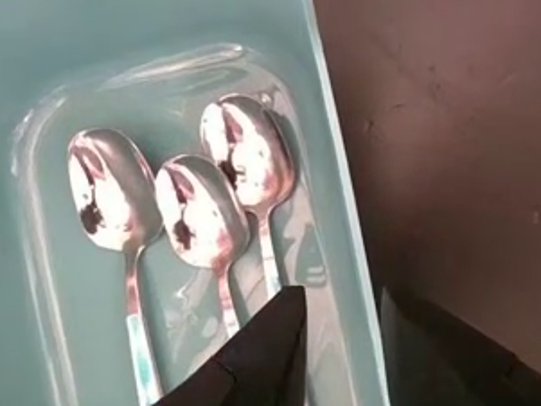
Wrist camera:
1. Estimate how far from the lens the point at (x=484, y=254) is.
~0.234 meters
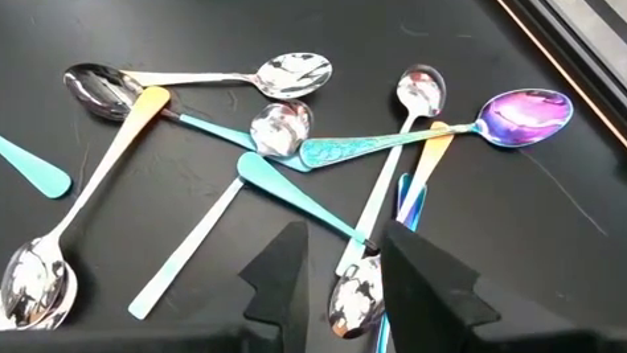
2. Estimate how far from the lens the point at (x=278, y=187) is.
~0.278 meters
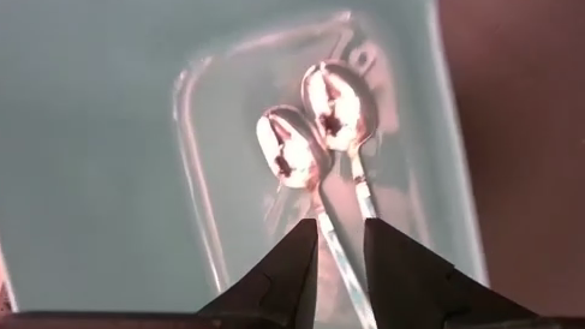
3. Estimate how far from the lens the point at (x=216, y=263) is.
~0.255 meters
